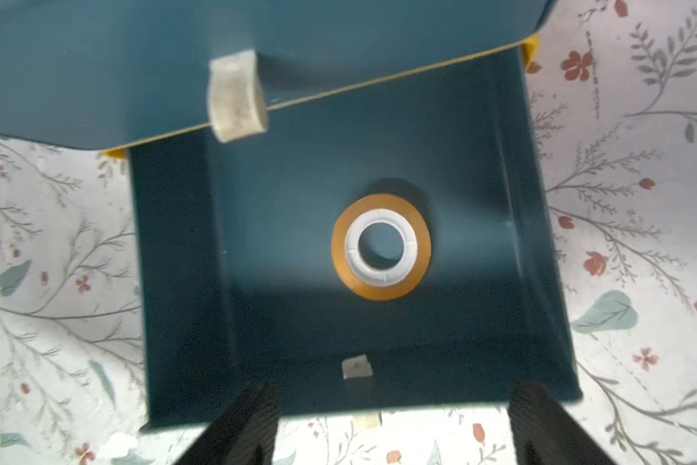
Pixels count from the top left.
| hand lateral shift for the white core (meters; positive means right) | -0.024 |
| tool tip to the white core along axis (meters) | 0.111 |
